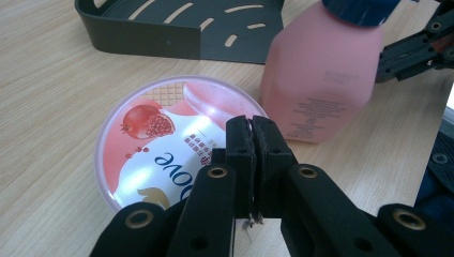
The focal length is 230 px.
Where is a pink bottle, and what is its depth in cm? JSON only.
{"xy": [320, 72], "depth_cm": 14.4}
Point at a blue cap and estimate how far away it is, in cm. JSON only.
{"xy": [364, 13], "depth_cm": 12.0}
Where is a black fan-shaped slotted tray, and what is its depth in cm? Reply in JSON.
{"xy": [209, 29], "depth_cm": 28.0}
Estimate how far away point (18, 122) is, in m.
0.197
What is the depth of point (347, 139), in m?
0.220
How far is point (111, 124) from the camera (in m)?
0.126
